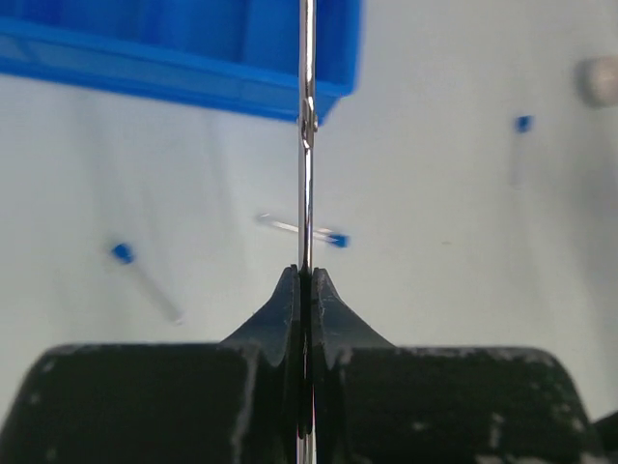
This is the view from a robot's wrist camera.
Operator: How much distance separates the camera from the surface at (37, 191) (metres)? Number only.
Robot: 0.318
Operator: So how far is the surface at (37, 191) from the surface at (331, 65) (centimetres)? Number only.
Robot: 28.0
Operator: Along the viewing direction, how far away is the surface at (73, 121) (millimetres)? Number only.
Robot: 330
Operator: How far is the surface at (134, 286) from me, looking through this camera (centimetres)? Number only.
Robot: 33.1
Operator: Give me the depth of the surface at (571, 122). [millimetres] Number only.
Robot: 469
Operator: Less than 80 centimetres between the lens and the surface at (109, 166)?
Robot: yep
